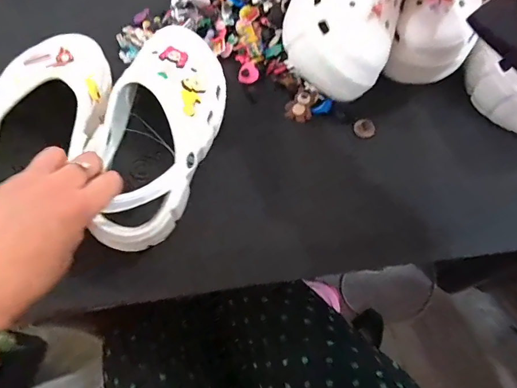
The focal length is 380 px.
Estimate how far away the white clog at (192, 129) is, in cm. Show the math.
Endpoints: (195, 33), (104, 245)
Real size ≈ 23.4 cm
Apparent size = sqrt((195 - 104)^2 + (245 - 33)^2) = 231 px
Distance from the camera = focal length * real size / apparent size = 380 * 23.4 / 231 = 38.5 cm
